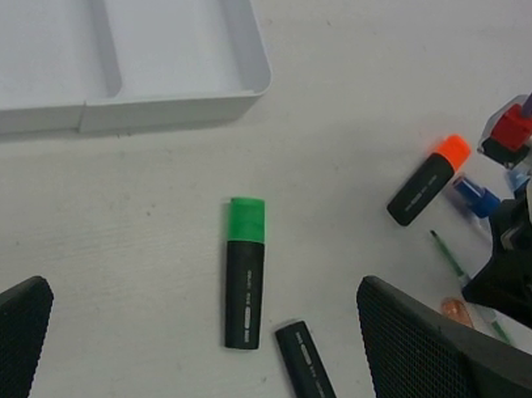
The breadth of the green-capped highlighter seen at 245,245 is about 25 millimeters.
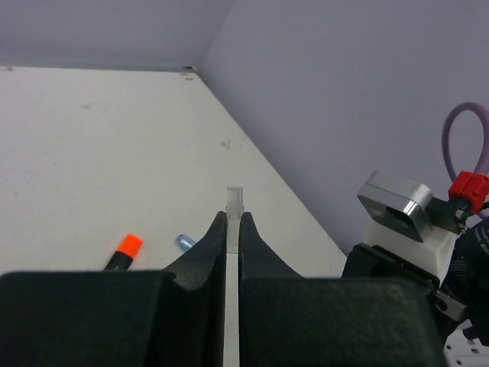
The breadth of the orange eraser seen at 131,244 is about 25 millimeters.
